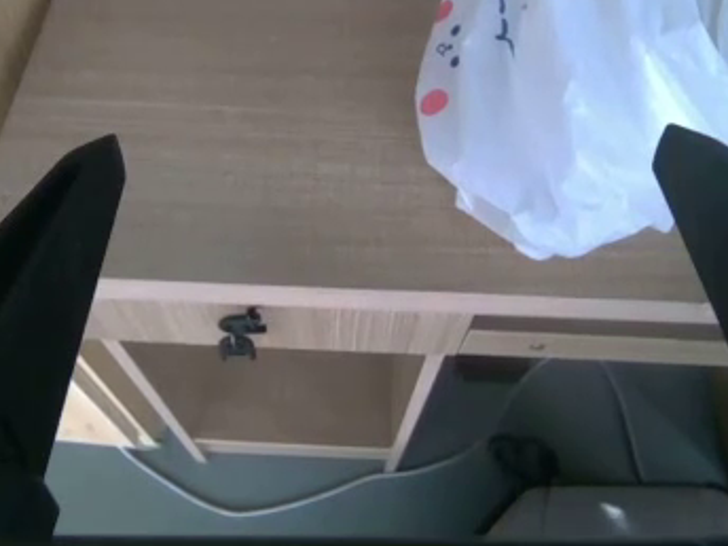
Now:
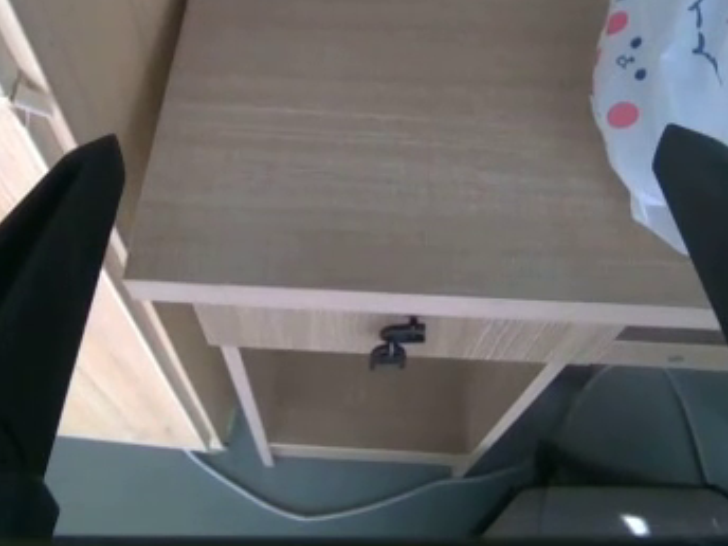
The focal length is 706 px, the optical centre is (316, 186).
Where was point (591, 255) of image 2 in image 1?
[419, 242]
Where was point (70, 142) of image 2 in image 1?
out of view
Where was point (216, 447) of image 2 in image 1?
[148, 443]
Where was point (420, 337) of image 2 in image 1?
[260, 328]
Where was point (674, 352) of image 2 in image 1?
[534, 340]
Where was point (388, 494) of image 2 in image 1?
[319, 489]
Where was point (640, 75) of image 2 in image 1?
[454, 62]
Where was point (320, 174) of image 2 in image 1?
[160, 166]
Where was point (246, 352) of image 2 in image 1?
[128, 346]
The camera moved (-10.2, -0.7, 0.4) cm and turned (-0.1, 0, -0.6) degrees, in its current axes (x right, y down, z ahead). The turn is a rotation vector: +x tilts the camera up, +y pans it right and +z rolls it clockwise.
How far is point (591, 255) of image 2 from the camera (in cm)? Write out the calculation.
In image 1: (419, 242)
Lens distortion: small
Corrected for the turn = (419, 242) rotated by (0.1, 0, 0.6) degrees = (418, 242)
Disparity in x = 418 - 591 = -173 px
Pixels from centre = 418 - 316 = 102 px
Depth = (focal length * move right - pixels from centre * move ahead) / disparity = (706 * (-10.2) - 102 * 0.4) / (-173) = (-7201.2 - 40.8) / (-173) = -7242 / (-173) = 41.9 cm
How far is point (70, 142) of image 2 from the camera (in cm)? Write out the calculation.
In image 1: out of view, so can't triangulate
Depth by eye ~ 39.3 cm
